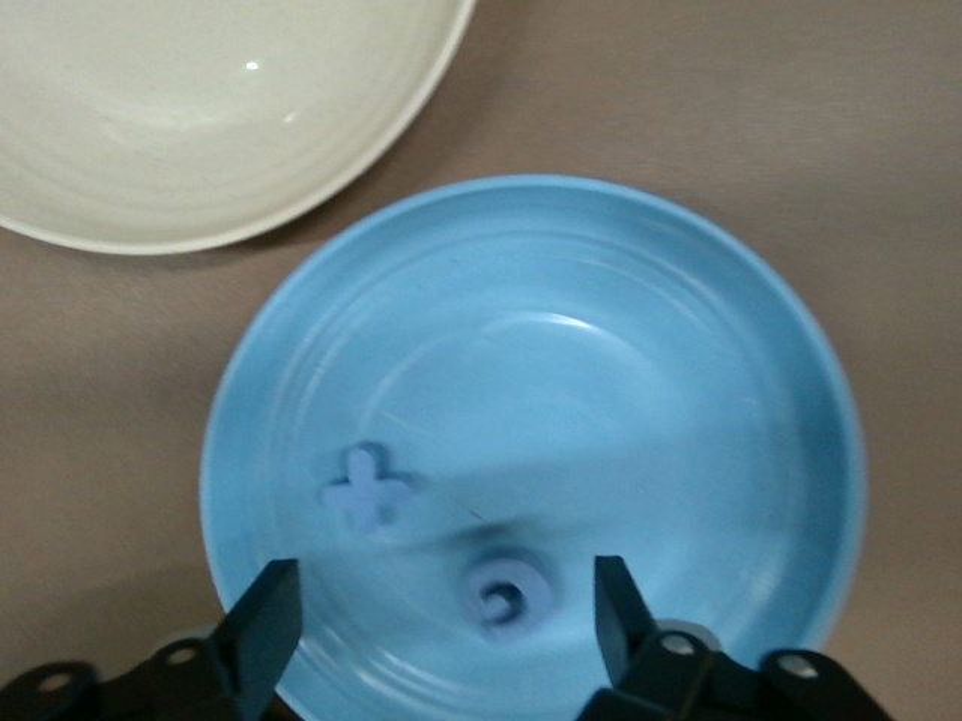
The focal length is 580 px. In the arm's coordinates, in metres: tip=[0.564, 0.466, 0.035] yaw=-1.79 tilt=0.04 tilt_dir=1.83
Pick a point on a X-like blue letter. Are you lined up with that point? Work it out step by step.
X-like blue letter: at (369, 490)
Where the gripper would land: (456, 522)
Offset right in the picture ≈ -0.029 m
Offset up in the picture ≈ 0.012 m
Picture right, in the arm's axes = (cos(yaw), sin(yaw)) = (cos(-1.79), sin(-1.79)) = (-0.217, -0.976)
Picture up, in the arm's axes = (-sin(yaw), cos(yaw)) = (0.976, -0.217)
Move = offset right × picture right + offset up × picture up = -0.029 × (-0.217, -0.976) + 0.012 × (0.976, -0.217) = (0.018, 0.026) m
Goal = tip + move = (0.564, 0.466) + (0.018, 0.026) = (0.582, 0.492) m
Length of the move = √(0.018² + 0.026²) = 0.032 m
Lined up (within 0.02 m)? 0.032 ≥ 0.02, so no
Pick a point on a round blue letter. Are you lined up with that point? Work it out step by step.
Round blue letter: at (507, 589)
Where the gripper would land: (456, 522)
Offset right in the picture ≈ 0.017 m
Offset up in the picture ≈ -0.024 m
Picture right, in the arm's axes = (cos(yaw), sin(yaw)) = (cos(-1.79), sin(-1.79)) = (-0.217, -0.976)
Picture up, in the arm's axes = (-sin(yaw), cos(yaw)) = (0.976, -0.217)
Move = offset right × picture right + offset up × picture up = 0.017 × (-0.217, -0.976) + (-0.024) × (0.976, -0.217) = (-0.027, -0.011) m
Goal = tip + move = (0.564, 0.466) + (-0.027, -0.011) = (0.537, 0.455) m
Length of the move = √((-0.027)² + (-0.011)²) = 0.029 m
Lined up (within 0.02 m)? 0.029 ≥ 0.02, so no
